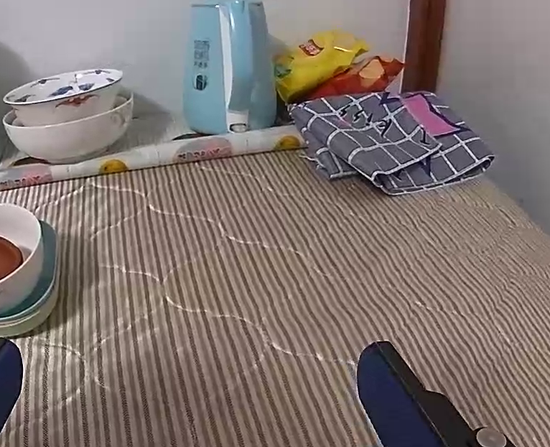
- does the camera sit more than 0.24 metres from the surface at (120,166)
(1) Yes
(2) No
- (1)
